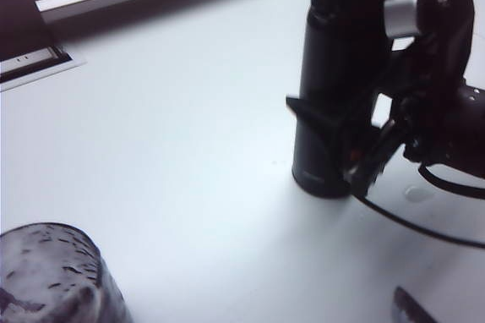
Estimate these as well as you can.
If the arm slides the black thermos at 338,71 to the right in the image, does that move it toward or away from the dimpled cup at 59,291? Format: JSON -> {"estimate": "away from"}
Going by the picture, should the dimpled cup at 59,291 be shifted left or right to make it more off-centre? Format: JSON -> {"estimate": "left"}
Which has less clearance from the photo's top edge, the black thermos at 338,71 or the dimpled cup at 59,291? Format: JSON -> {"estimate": "the black thermos"}
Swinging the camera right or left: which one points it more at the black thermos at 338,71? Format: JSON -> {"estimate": "right"}
